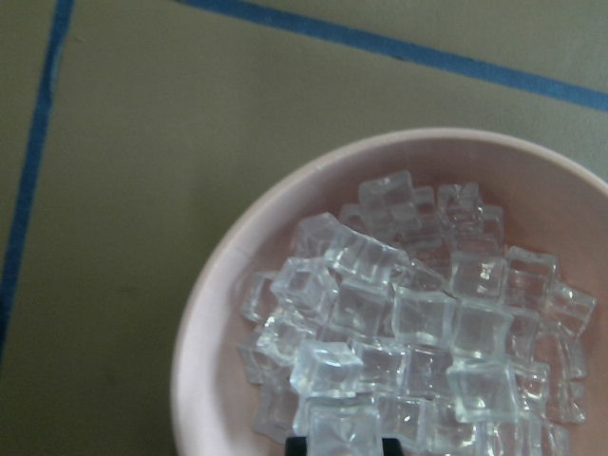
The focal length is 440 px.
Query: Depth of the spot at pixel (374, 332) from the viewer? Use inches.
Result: It's 8.0 inches away.
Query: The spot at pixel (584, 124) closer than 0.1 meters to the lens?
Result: no
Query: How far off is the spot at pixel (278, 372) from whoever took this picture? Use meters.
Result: 0.210 meters.
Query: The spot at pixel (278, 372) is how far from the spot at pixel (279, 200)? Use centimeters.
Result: approx 9.1 centimeters
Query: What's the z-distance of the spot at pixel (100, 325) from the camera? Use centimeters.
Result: 26.2 centimeters, roughly.
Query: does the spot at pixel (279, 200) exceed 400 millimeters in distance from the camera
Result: no
